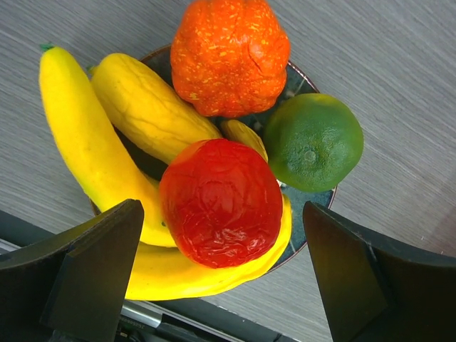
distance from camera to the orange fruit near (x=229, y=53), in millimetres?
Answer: 158 millimetres.
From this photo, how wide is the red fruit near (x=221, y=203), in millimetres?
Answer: roughly 65 millimetres
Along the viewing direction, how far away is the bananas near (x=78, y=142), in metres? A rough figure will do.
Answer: Estimated at 0.15 metres.
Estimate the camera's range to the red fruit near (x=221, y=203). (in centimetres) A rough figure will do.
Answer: The depth is 14 centimetres.
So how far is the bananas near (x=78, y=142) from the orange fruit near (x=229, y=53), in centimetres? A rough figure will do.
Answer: 10 centimetres or so.
